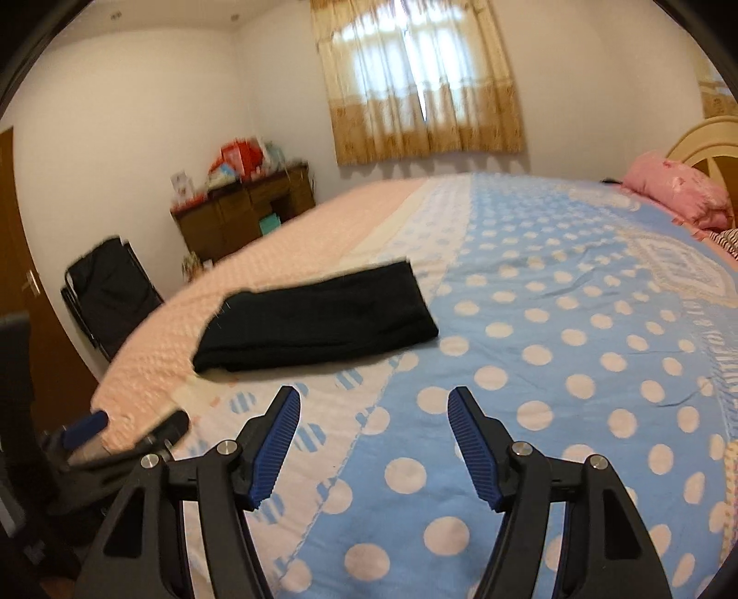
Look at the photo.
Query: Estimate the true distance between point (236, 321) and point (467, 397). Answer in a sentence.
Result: Taking depth into account, point (236, 321) and point (467, 397) are 27.3 cm apart.
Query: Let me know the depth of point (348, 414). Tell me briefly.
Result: The range from the camera to point (348, 414) is 23.4 cm.
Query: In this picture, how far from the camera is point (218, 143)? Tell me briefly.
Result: In camera coordinates, point (218, 143) has a depth of 191.5 cm.
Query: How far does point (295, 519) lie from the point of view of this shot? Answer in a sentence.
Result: As far as I can tell, point (295, 519) is 16.1 cm from the camera.
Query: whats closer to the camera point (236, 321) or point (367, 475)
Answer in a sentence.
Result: Of point (236, 321) and point (367, 475), the lower depth value goes to point (367, 475).
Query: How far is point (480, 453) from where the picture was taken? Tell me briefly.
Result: In camera coordinates, point (480, 453) has a depth of 7.5 cm.
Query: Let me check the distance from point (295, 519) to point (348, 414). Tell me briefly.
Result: The estimated distance from point (348, 414) to point (295, 519) is 10.2 cm.
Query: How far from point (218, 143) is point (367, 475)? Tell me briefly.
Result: Between point (367, 475) and point (218, 143), the distance is 276.8 cm.
